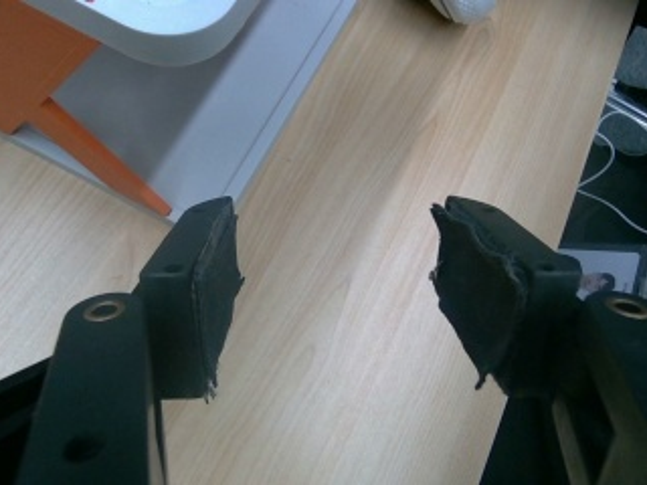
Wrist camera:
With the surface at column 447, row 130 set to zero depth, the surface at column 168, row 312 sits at -25 cm.
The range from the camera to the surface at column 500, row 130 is 34 cm.
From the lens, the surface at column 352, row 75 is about 33 cm away.
